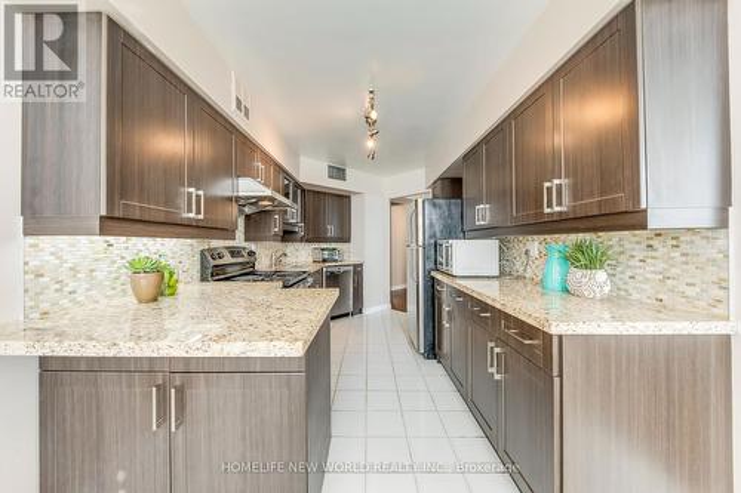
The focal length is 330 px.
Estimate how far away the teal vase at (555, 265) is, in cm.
213.7
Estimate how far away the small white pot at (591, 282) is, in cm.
179.7
